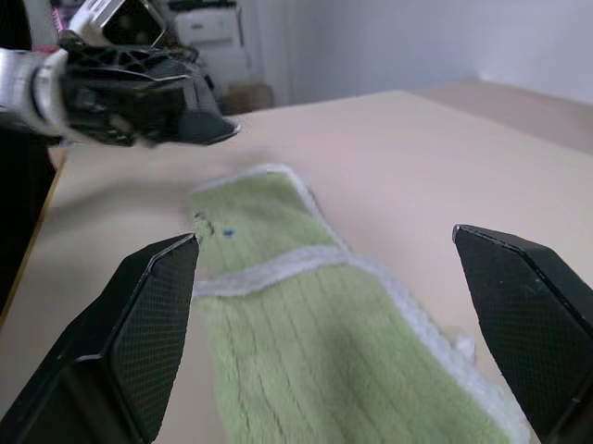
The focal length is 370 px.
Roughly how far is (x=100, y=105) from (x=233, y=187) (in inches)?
6.39

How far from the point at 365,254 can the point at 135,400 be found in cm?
22.9

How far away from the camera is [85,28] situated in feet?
0.931

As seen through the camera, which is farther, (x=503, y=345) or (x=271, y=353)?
(x=271, y=353)

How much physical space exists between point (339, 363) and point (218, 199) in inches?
8.89

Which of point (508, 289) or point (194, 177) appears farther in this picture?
point (194, 177)

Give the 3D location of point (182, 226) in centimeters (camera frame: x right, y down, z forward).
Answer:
(-10.0, 0.4, 33.5)

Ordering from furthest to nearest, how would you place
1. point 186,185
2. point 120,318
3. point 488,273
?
point 186,185 → point 488,273 → point 120,318

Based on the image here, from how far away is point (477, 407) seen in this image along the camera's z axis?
0.555 ft

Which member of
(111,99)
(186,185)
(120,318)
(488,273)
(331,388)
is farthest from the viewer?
(186,185)

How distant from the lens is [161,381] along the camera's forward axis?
7.1cm

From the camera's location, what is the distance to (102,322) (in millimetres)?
60

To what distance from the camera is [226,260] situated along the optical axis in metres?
0.283

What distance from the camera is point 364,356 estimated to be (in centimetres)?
19.6

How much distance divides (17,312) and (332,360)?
230 millimetres

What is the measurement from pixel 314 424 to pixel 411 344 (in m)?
0.070

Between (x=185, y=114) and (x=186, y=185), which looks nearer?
(x=185, y=114)

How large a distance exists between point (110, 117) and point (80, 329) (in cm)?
23.2

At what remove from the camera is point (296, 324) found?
8.62 inches

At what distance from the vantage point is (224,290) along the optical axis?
9.98 inches

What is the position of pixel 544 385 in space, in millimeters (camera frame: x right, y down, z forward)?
(46, 30, 66)

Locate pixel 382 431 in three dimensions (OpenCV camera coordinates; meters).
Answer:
(0.041, 0.094, 0.163)

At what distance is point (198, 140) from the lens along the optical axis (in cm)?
27.2
